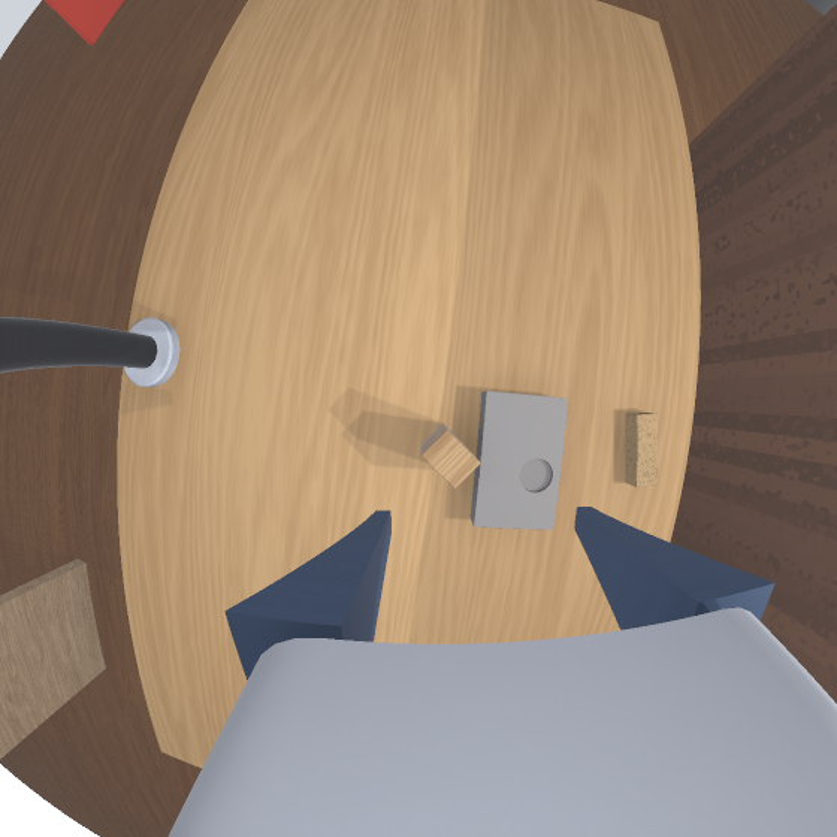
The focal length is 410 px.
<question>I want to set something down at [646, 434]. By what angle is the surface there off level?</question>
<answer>1 deg</answer>
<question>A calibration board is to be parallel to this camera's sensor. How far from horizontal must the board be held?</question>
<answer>3 deg</answer>
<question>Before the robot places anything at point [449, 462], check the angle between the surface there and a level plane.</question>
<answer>0 deg</answer>
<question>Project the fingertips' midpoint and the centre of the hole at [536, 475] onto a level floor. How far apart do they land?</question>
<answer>10.0 cm</answer>
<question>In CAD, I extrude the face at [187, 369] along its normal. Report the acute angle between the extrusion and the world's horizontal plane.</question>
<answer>90 deg</answer>
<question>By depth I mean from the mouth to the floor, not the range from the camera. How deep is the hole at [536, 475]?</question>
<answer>0.8 cm</answer>
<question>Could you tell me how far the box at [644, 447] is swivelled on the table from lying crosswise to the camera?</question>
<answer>87 deg</answer>
